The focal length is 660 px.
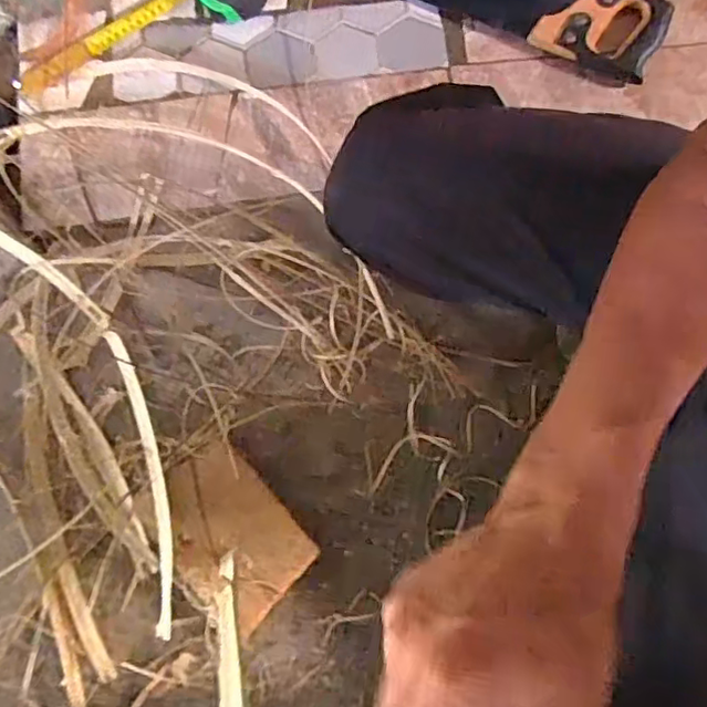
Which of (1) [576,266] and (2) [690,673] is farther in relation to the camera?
(2) [690,673]

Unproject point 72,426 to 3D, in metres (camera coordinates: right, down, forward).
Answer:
(-0.294, 0.067, 0.750)

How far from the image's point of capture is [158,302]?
75.1cm

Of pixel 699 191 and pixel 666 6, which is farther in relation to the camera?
pixel 666 6

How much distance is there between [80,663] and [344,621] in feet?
0.865

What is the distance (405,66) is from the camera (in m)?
0.710

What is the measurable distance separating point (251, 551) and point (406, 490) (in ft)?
0.552

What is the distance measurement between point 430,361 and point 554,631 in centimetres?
47.6

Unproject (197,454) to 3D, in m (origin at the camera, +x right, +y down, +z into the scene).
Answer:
(-0.153, 0.092, 0.710)

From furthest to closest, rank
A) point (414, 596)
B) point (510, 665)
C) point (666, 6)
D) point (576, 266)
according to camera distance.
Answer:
point (666, 6) → point (576, 266) → point (414, 596) → point (510, 665)

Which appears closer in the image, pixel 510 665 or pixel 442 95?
pixel 510 665

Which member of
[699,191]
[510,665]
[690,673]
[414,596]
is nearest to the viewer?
[510,665]

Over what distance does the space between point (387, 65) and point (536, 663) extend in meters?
0.634

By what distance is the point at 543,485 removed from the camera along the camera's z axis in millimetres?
299

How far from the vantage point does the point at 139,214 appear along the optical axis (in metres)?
0.737

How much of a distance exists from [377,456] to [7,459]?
393mm

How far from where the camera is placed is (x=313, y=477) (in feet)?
2.478

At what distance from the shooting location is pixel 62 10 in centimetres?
72.4

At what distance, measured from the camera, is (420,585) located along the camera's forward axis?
0.970 feet

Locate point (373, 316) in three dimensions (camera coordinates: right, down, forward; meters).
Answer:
(0.025, -0.046, 0.735)

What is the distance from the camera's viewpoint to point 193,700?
75.5cm

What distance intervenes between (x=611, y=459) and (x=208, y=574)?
0.511m

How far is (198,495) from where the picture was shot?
27.92 inches
